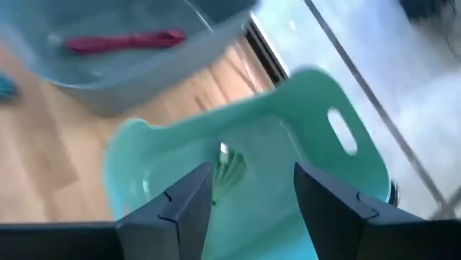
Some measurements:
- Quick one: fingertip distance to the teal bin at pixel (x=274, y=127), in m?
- Around 0.267 m to the teal bin at pixel (x=274, y=127).
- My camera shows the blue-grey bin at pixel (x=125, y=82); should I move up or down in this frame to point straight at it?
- Nudge it up.
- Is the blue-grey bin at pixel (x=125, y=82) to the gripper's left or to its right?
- left
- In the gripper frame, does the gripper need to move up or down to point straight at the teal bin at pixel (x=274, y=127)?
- To aim directly at the teal bin at pixel (x=274, y=127), the end effector must shift, in its own frame, down.
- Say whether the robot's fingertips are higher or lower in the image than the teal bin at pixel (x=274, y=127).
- In the image, the robot's fingertips appear lower than the teal bin at pixel (x=274, y=127).
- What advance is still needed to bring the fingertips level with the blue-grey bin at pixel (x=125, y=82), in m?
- Approx. 0.128 m.
